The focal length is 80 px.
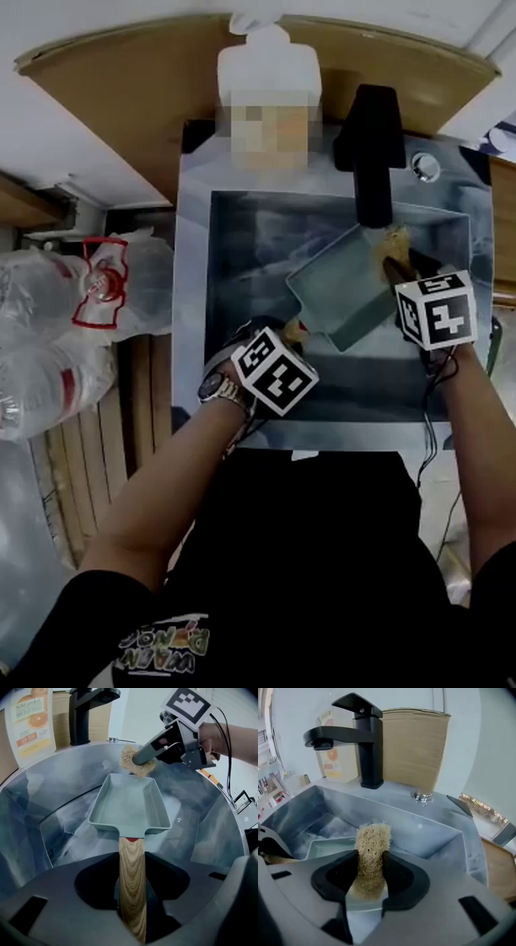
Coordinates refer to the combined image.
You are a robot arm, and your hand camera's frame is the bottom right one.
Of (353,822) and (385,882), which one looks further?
(353,822)

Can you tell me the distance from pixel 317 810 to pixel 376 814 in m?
0.262

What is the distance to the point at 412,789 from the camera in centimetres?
19.7

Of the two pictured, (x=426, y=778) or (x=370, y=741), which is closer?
(x=370, y=741)

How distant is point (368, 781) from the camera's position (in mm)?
172

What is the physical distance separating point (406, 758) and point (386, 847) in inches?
8.64

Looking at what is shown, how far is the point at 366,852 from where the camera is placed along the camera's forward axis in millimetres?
93

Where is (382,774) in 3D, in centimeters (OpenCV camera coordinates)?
(-0.9, -10.6, 18.7)

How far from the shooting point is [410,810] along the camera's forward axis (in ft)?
0.447

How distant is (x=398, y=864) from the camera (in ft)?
0.224

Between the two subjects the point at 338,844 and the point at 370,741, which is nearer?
the point at 370,741

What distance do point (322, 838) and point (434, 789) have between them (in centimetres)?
38.5

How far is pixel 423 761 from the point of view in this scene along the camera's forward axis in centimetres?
17.7

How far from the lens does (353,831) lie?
249 millimetres

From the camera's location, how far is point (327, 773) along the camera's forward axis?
18.3 centimetres

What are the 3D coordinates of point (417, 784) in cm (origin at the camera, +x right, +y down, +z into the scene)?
(9.2, -9.4, 22.3)

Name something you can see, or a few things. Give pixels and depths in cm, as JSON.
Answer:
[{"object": "loofah scrubber", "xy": [372, 839], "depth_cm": 10.0}]
